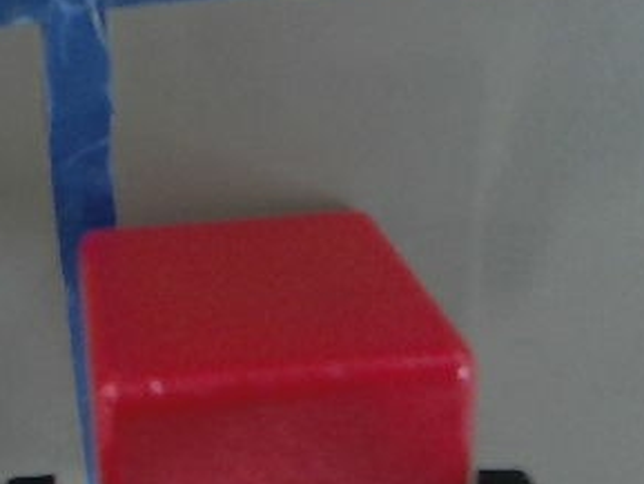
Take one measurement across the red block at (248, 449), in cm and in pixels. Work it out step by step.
Real size ≈ 4.9 cm
Endpoints: (98, 461), (469, 433)
Size in pixels = √((469 - 98)² + (461 - 433)²) = 372 px
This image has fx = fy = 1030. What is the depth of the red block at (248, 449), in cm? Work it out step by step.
Depth = focal length · real size / size in pixels = 1030 · 4.9 / 372 = 13.6 cm
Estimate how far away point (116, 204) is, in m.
0.170
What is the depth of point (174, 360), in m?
0.136
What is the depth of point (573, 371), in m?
0.195
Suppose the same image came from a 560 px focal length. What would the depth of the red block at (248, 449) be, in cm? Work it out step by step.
Depth = focal length · real size / size in pixels = 560 · 4.9 / 372 = 7.4 cm
